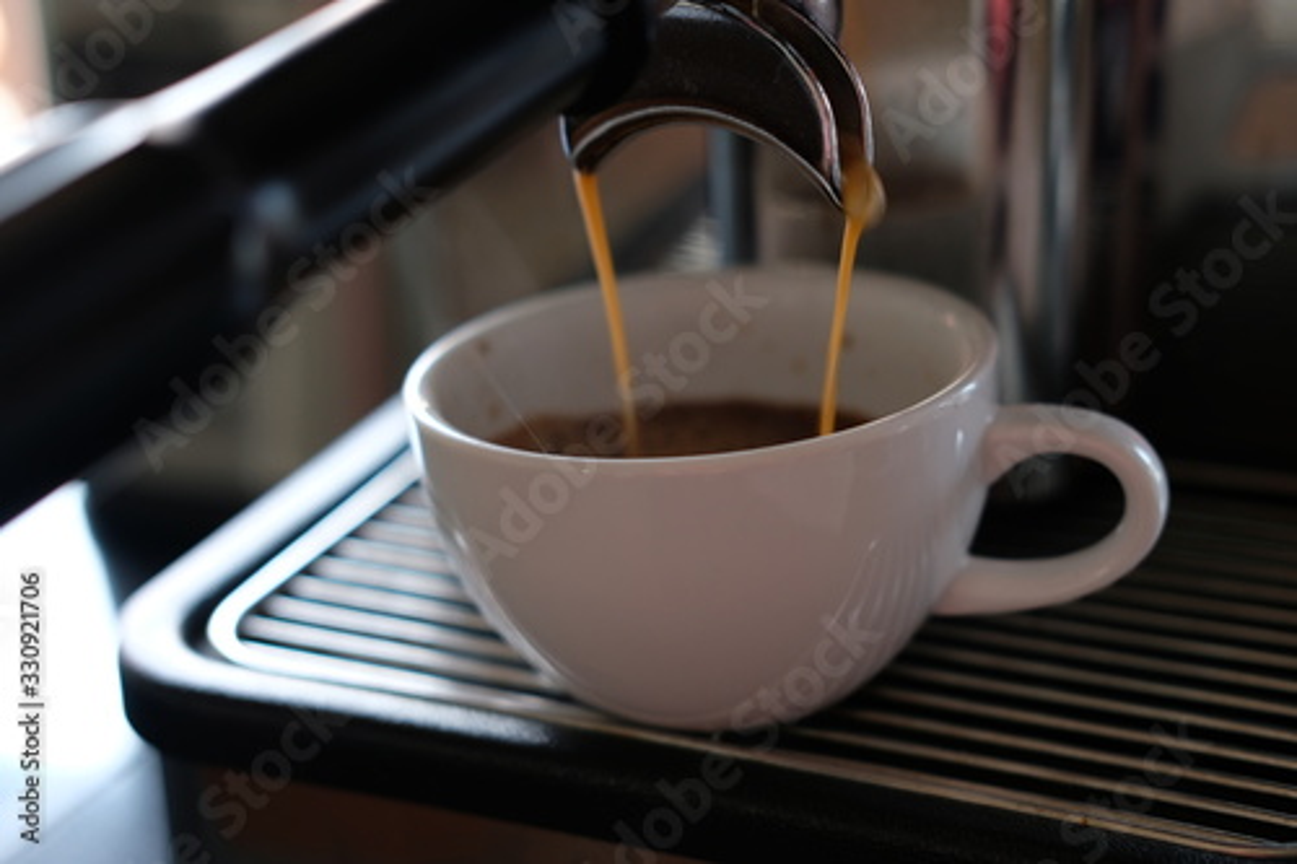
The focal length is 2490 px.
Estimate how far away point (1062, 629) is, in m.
0.394
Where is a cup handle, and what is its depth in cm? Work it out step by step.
Location: (1080, 564)
Edge pixels: (992, 613), (1124, 424)
Apparent size = sqrt((1124 - 992)**2 + (613 - 424)**2) = 231 px
Actual size ~ 3.5 cm
Depth = focal length * actual size / apparent size = 2490 * 3.5 / 231 = 37.7 cm
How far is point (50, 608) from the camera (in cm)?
42.6
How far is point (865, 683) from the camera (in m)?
0.380
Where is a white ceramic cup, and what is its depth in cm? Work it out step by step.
Location: (748, 522)
Edge pixels: (431, 491), (1163, 491)
Apparent size = 1163 - 431 = 732 px
Actual size ~ 10.8 cm
Depth = focal length * actual size / apparent size = 2490 * 10.8 / 732 = 36.7 cm
